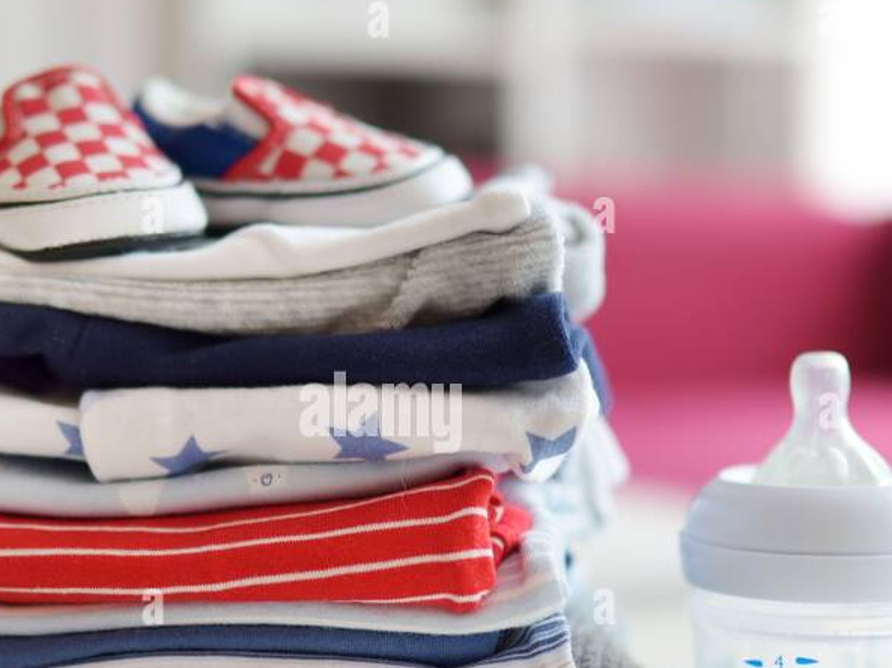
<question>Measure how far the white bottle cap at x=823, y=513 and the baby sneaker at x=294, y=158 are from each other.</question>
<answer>7.3 inches</answer>
